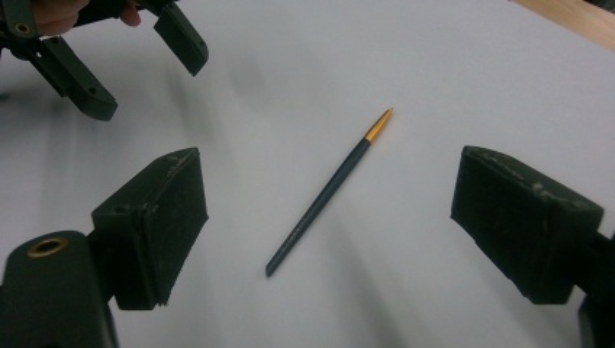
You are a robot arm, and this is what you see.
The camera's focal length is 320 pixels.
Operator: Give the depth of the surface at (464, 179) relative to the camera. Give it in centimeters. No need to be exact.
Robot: That's 10 cm.
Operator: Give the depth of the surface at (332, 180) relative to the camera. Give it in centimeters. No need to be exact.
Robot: That's 20 cm.
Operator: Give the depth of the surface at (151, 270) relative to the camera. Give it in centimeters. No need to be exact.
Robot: That's 7 cm.
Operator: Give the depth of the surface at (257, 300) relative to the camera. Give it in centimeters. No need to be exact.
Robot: That's 16 cm.
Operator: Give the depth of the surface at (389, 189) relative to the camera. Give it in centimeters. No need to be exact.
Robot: That's 20 cm.
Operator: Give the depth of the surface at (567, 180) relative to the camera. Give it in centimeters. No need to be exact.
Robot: That's 19 cm.
